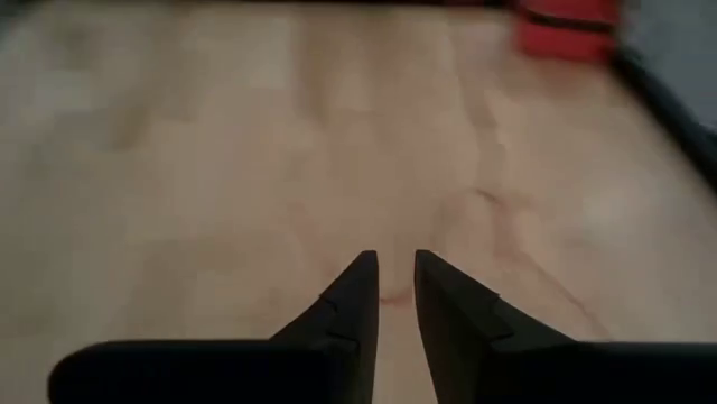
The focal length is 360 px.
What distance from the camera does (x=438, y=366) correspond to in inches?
3.11

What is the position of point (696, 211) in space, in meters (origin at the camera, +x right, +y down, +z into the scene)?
(0.284, 0.007, 0.305)

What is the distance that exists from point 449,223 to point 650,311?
148 millimetres

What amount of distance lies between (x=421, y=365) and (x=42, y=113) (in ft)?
1.289

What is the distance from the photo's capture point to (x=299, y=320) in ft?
0.210

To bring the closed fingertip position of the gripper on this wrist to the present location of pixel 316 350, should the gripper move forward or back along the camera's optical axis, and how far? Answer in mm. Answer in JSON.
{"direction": "back", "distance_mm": 75}

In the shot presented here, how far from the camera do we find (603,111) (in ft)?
1.243

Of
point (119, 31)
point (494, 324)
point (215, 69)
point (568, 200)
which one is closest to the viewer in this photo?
point (494, 324)

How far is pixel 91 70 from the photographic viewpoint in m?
0.373

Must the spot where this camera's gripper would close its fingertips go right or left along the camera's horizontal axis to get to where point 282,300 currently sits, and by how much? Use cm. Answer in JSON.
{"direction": "left", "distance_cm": 6.3}

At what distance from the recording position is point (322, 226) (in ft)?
0.905

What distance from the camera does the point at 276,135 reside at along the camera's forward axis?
1.083 ft

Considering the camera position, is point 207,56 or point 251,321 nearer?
point 251,321

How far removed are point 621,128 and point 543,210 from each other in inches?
6.12

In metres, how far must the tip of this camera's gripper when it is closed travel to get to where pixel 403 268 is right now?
0.153

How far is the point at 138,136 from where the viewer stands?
0.321 metres

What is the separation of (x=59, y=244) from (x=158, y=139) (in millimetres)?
112

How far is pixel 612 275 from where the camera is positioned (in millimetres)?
264

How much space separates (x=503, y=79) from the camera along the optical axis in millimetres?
403

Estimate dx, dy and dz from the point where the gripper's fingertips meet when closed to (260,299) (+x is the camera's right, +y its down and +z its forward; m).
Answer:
(-0.078, 0.045, 0.130)

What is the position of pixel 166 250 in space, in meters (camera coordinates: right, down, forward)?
(-0.139, 0.034, 0.256)

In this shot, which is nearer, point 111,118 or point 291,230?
point 291,230

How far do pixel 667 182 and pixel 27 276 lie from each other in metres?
0.510

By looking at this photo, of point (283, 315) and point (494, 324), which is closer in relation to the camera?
point (494, 324)

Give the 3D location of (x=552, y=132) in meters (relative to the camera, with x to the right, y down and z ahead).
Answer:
(0.187, -0.069, 0.354)

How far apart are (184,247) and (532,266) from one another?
25.3 centimetres

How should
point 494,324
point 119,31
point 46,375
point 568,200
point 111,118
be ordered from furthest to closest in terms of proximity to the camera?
point 119,31 > point 111,118 > point 568,200 > point 46,375 > point 494,324
